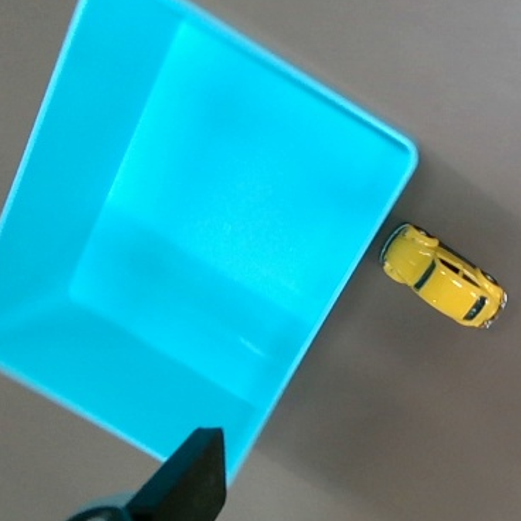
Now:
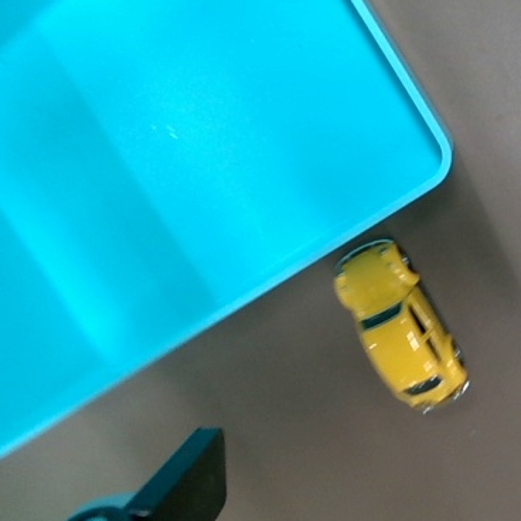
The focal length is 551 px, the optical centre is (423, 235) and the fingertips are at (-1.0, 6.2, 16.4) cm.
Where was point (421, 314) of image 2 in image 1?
[450, 261]
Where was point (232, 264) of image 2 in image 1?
[306, 291]
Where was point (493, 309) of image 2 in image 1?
[499, 236]
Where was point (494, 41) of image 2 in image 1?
[408, 60]
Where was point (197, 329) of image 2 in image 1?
[304, 350]
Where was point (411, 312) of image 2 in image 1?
[443, 263]
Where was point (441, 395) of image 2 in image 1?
[492, 310]
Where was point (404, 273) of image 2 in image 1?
[426, 241]
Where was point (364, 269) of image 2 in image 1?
[399, 251]
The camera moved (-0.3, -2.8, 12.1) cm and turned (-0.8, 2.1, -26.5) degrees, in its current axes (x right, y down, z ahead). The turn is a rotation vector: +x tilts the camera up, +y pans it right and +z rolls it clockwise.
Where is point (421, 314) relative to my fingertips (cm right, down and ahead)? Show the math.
Match in image 1: (450, 261)
Lens distortion: small
Without the rotation = (450, 261) rotated by (0.8, -2.1, 26.5) degrees = (418, 258)
Shift in y = 258 - 314 = -56 px
Pixels from centre = 258 - 235 = 23 px
Depth = (focal length * move down - pixels from centre * move ahead) / shift = (551 * (-2.8) - 23 * 12.1) / (-56) = (-1542.8 - 278.3) / (-56) = -1821.1 / (-56) = 32.5 cm
Right of the camera = (x - centre x) * depth / focal length = (421 - 423) * 32.5 / 551 = -0.1 cm
Down from the camera = (y - centre y) * depth / focal length = (314 - 235) * 32.5 / 551 = 4.7 cm
From the fingertips = (right, down, depth) - fingertips = (-0.1, 4.7, 32.5) - (-1.0, 6.2, 16.4) = (0.9, -1.5, 16.1) cm
If I closed now, would that point be between the fingertips? no
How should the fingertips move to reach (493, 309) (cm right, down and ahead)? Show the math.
Match in image 1: (499, 236)
Lens distortion: small
Without the rotation = (499, 236) rotated by (0.8, -2.1, 26.5) degrees = (473, 258)
Shift in y = 258 - 309 = -51 px
Pixels from centre = 258 - 235 = 23 px
Depth = (focal length * move down - pixels from centre * move ahead) / shift = (551 * (-2.8) - 23 * 12.1) / (-51) = (-1542.8 - 278.3) / (-51) = -1821.1 / (-51) = 35.7 cm
Right of the camera = (x - centre x) * depth / focal length = (493 - 423) * 35.7 / 551 = 4.5 cm
Down from the camera = (y - centre y) * depth / focal length = (309 - 235) * 35.7 / 551 = 4.8 cm
From the fingertips = (right, down, depth) - fingertips = (4.5, 4.8, 35.7) - (-1.0, 6.2, 16.4) = (5.5, -1.4, 19.3) cm
If I closed now, would that point be between the fingertips? no
